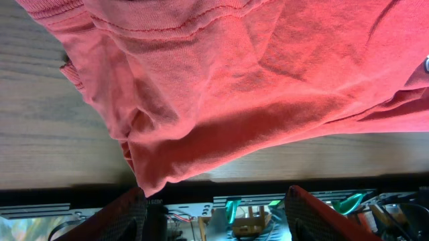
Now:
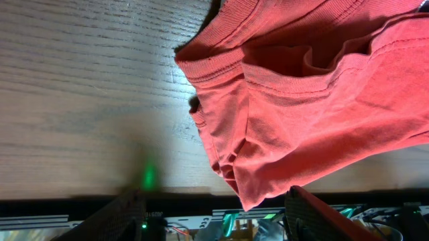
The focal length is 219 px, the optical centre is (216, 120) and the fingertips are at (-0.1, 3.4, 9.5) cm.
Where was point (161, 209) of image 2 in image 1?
[161, 197]
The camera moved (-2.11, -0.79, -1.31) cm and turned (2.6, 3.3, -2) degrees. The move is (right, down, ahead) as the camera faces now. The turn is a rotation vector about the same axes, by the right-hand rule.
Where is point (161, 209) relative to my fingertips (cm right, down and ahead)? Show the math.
Match in image 1: (161, 197)
Lens distortion: small
Corrected for the turn = (161, 197) rotated by (-2.6, -3.3, 2) degrees = (143, 207)
Disparity in x = 143 − 161 = -18 px
Pixels from centre = 143 − 216 = -73 px
Depth = (focal length × move right − pixels from centre × move ahead) / disparity = (219 × (-2.11) − (-73) × (-1.31)) / (-18) = (-462.09 − 95.63) / (-18) = -557.72 / (-18) = 31.0 cm
Right of the camera = (x − centre x) × depth / focal length = (161 − 216) × 31.0 / 219 = -7.8 cm
Down from the camera = (y − centre y) × depth / focal length = (209 − 120) × 31.0 / 219 = 12.6 cm
Offset = (right, down, depth) − fingertips = (-7.8, 12.6, 31.0) − (-0.1, 3.4, 9.5) = (-7.7, 9.2, 21.5) cm
Would the fingertips close on that exact spot? no
